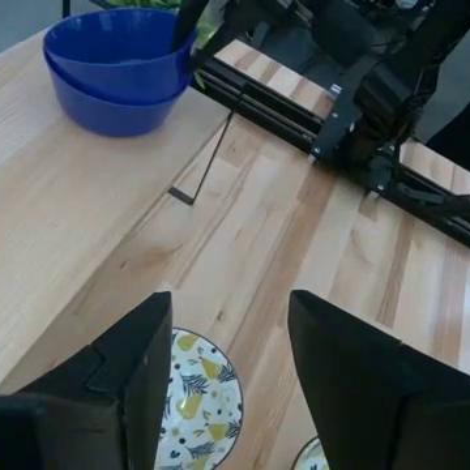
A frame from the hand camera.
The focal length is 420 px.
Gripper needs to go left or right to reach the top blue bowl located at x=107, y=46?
left

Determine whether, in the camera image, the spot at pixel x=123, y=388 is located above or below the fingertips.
below

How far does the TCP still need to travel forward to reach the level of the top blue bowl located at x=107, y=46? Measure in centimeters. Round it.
30

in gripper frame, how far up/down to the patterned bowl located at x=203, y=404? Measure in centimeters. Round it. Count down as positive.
22

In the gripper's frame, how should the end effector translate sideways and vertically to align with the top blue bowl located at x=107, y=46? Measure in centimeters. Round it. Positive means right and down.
-9, -9

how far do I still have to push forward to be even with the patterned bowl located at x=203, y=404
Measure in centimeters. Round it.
21

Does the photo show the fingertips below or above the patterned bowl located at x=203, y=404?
above

